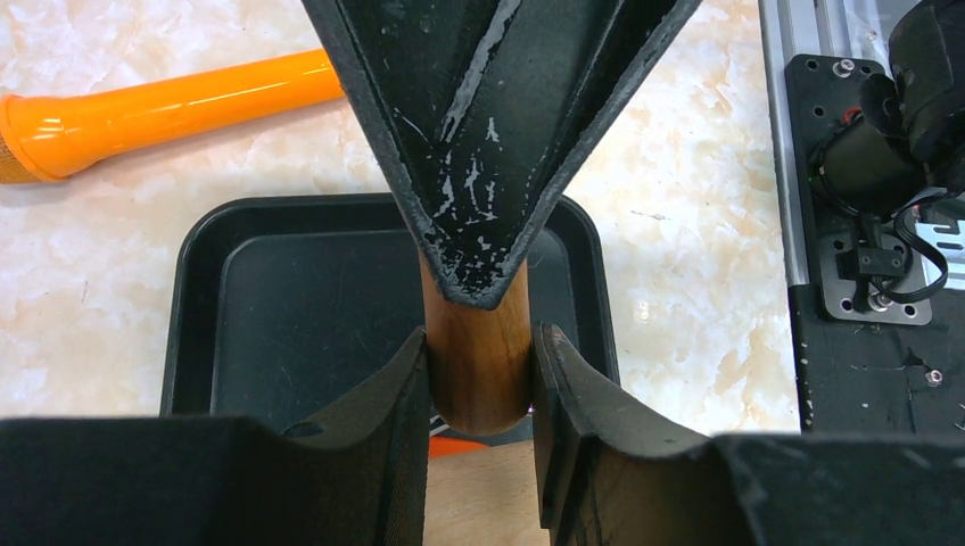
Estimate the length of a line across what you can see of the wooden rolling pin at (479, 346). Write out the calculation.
Physical size ≈ 2.6 cm
Edges: (430, 349), (531, 343)
Size in the image = √((531 − 430)² + (349 − 343)²) = 101 px
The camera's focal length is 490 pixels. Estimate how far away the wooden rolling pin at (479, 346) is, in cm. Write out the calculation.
Distance from the camera = focal length × physical size / size in the image = 490 × 2.6 / 101 = 12.6 cm
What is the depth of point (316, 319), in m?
0.292
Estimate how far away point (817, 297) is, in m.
0.312
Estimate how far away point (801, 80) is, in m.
0.355
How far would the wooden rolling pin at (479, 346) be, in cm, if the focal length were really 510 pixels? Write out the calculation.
Distance from the camera = focal length × physical size / size in the image = 510 × 2.6 / 101 = 13.1 cm
